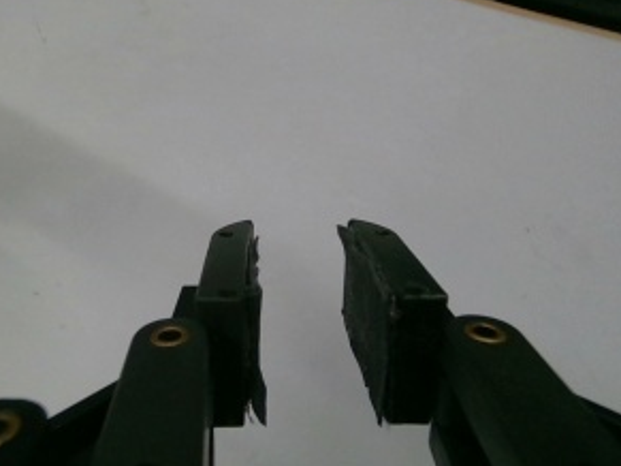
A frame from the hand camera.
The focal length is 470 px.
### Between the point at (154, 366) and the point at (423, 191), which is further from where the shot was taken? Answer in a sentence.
The point at (423, 191) sits farther back.

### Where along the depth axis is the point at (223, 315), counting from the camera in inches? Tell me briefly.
Somewhere near 2.9 inches.

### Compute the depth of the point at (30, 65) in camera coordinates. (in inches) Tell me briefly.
Depth: 10.8 inches.

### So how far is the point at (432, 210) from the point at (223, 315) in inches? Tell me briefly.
Around 6.5 inches.

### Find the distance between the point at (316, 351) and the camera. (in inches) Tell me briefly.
Roughly 7.1 inches from the viewpoint.

